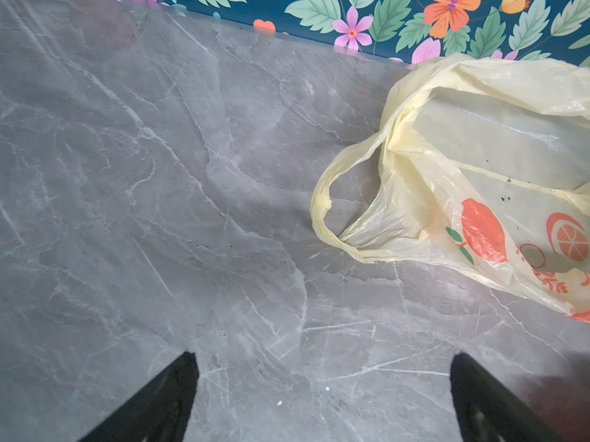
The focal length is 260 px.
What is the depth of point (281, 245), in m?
0.254
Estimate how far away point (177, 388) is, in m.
0.078
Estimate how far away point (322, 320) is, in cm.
23.5
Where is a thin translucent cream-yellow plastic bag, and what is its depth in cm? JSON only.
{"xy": [546, 166], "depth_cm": 37.0}
